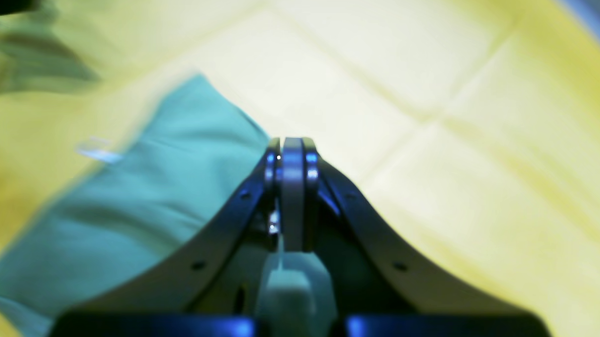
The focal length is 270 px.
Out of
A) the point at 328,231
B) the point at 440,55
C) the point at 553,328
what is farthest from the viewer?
the point at 440,55

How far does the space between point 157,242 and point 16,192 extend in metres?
0.115

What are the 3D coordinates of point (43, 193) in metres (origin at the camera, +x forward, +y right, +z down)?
(0.200, -0.195, 0.019)

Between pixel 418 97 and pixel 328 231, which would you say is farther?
pixel 418 97

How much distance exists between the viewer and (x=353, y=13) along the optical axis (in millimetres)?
303

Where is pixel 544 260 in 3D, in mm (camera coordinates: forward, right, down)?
(231, 208, 79)

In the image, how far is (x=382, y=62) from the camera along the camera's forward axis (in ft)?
0.936

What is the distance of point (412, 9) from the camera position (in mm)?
319

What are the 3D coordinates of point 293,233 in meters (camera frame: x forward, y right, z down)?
(0.098, -0.002, 0.023)

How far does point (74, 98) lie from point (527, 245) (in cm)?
41.0

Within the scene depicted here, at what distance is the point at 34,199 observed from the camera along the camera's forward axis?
0.198 m

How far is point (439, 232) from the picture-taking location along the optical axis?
9.03 inches

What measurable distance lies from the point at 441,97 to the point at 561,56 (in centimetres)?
18.3

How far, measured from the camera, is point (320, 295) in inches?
7.75

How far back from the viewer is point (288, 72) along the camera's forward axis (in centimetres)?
26.5

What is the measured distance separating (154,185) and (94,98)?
0.102 meters

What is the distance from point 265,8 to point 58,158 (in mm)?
239

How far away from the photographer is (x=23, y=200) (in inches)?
7.74

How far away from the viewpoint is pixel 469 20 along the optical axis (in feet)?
1.058

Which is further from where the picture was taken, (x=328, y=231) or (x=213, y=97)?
(x=213, y=97)

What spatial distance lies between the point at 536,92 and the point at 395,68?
0.528 ft

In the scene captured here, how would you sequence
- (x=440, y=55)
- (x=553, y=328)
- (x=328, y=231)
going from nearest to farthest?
(x=328, y=231), (x=553, y=328), (x=440, y=55)

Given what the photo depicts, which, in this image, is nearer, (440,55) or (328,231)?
(328,231)
